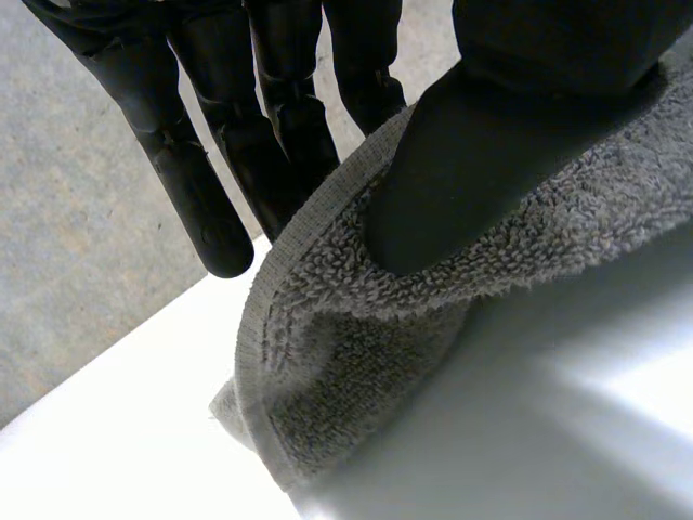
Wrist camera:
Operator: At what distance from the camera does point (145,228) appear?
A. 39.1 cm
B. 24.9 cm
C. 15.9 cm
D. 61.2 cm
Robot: D. 61.2 cm
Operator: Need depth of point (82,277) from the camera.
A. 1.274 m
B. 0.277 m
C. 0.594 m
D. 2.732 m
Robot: C. 0.594 m
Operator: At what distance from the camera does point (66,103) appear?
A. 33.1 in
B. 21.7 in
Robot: B. 21.7 in
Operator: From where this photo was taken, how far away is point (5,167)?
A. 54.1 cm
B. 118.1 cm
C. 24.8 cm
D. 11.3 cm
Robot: A. 54.1 cm
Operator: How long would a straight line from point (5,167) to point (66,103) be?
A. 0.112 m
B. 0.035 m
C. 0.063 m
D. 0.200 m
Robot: A. 0.112 m
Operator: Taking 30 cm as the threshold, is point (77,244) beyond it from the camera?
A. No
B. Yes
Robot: B. Yes
